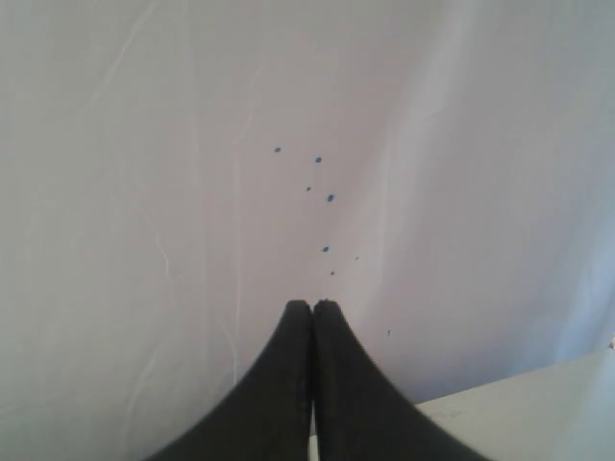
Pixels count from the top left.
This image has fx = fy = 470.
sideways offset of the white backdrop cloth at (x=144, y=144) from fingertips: left by 16.9 cm
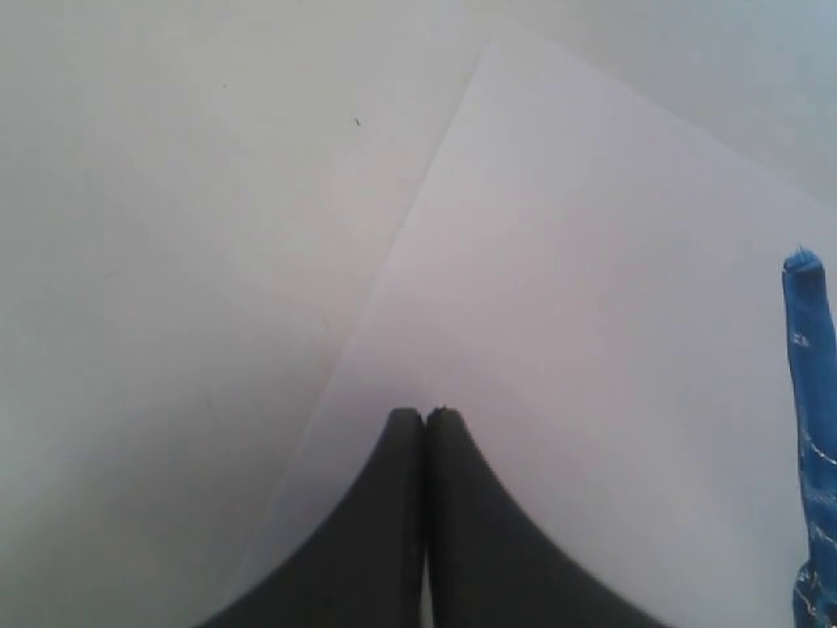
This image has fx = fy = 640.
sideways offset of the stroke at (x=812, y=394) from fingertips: right by 10.4 cm
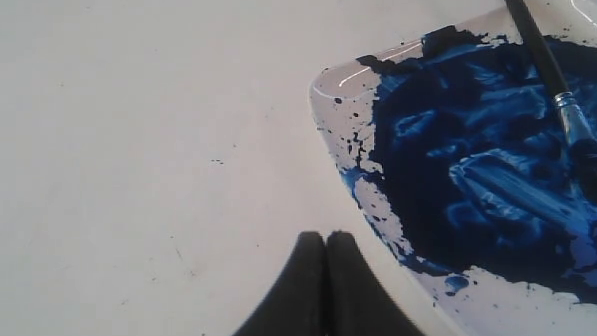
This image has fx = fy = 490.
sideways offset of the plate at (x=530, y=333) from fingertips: right by 8.4 cm
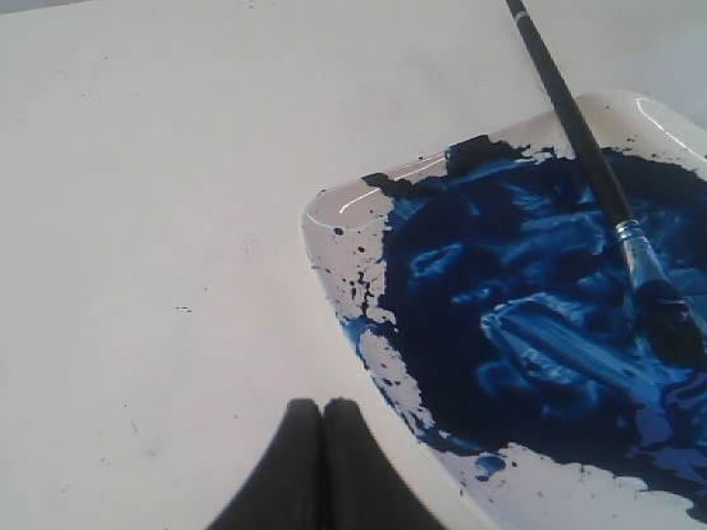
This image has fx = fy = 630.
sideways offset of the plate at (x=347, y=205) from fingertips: right by 1.5 cm
